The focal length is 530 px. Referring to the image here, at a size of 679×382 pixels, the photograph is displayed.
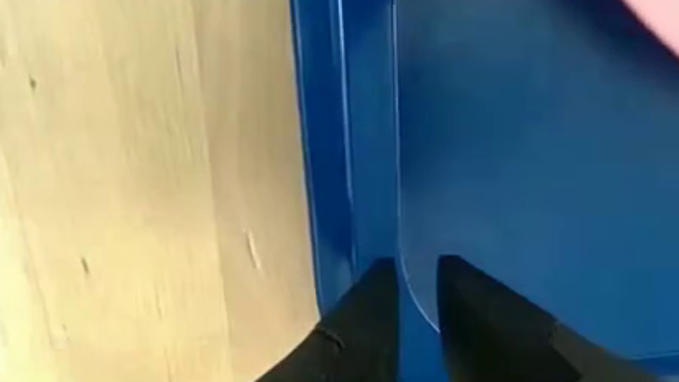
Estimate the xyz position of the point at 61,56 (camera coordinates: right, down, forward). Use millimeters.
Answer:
(-58, -28, 115)

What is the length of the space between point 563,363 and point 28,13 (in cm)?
11.8

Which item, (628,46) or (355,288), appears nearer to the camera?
(355,288)

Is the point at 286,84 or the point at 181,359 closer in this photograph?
the point at 286,84

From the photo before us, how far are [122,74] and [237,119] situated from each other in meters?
0.03

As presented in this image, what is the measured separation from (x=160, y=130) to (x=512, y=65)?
80 mm

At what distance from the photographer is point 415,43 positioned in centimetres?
11.7

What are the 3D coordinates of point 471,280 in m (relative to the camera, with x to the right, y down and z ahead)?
(0.023, 0.016, 0.093)

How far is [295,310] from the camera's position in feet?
0.45

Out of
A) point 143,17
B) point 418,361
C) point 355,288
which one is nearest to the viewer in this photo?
point 355,288

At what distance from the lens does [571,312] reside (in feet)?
0.46

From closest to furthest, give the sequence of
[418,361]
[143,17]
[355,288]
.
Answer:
[355,288] → [143,17] → [418,361]

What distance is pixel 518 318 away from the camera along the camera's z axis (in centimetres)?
7.7

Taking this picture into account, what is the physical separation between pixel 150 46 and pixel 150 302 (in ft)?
0.20

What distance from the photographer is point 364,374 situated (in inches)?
2.48

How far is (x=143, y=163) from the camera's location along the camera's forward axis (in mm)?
124

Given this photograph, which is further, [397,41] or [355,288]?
[397,41]

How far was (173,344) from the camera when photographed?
14.0 cm

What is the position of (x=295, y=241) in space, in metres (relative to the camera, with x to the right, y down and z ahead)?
(-0.011, 0.012, 0.132)

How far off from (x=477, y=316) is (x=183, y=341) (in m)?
0.09

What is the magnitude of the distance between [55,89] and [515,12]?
0.10m

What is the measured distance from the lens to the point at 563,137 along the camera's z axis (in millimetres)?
125

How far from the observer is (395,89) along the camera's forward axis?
0.11 metres
